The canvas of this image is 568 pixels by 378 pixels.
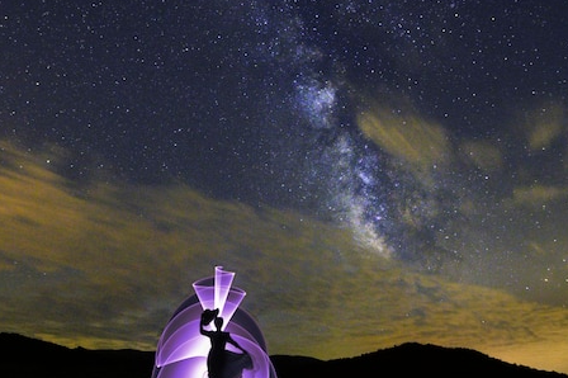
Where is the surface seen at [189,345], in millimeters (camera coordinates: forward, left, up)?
(13893, 2259, -3770)

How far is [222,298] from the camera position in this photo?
12.4 m

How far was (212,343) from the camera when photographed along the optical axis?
1121cm

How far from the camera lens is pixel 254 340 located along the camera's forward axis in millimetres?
13213

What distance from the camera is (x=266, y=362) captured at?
42.8 feet

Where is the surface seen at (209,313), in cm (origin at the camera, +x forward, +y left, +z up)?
(1145, 146, -248)

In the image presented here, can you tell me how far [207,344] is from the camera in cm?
1415

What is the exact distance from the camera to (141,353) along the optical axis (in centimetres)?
5457

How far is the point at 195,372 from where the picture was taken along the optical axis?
14.1 metres

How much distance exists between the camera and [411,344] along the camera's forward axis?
5512 centimetres

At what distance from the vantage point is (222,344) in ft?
36.6
